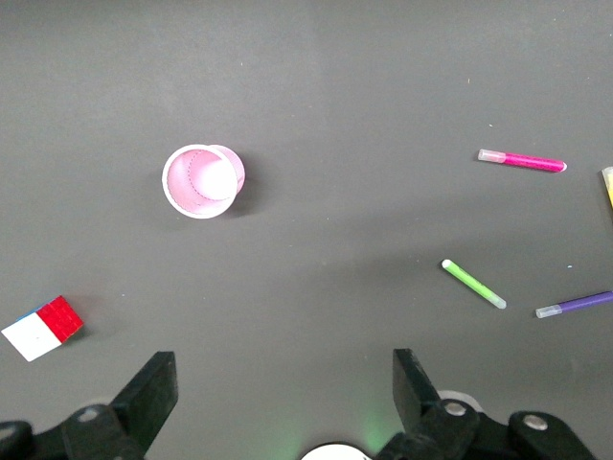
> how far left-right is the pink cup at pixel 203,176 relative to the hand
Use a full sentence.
The lateral offset of the pink cup at pixel 203,176 from the gripper fingertips is 14.4 cm left.
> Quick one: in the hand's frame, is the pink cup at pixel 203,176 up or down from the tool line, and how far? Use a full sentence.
Looking through the wrist camera, the vertical separation between the gripper's forward line and the pink cup at pixel 203,176 is 11.2 cm up.
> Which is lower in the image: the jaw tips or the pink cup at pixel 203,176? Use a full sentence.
In the image, the jaw tips appear lower than the pink cup at pixel 203,176.
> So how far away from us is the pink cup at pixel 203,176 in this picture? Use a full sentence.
In this image, the depth of the pink cup at pixel 203,176 is roughly 53.7 cm.
